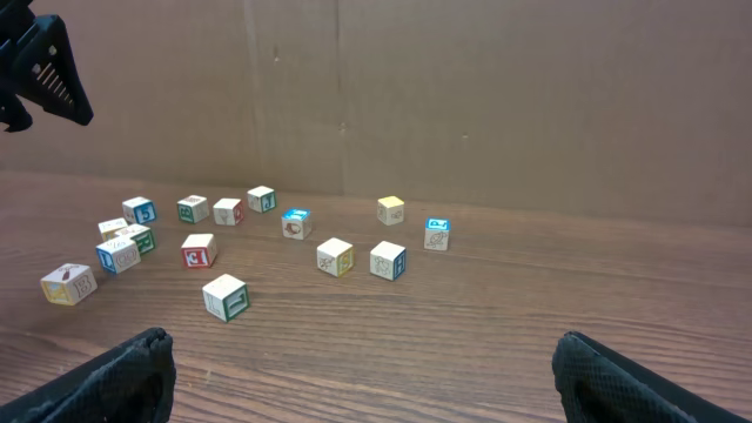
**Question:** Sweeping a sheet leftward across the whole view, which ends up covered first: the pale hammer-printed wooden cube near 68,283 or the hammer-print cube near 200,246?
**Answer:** the hammer-print cube

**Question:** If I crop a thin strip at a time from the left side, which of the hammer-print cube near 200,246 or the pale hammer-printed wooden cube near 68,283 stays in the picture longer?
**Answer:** the hammer-print cube

